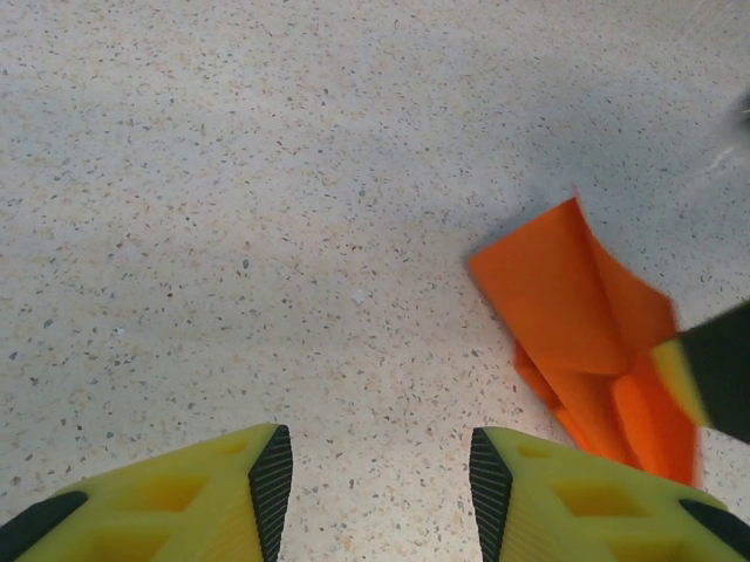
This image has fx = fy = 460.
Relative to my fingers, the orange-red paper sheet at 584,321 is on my right.
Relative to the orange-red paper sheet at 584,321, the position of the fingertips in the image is lower.
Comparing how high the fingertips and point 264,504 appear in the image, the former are higher.
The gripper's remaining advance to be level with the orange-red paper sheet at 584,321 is 16.8 cm.
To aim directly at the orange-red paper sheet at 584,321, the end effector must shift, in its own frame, down.
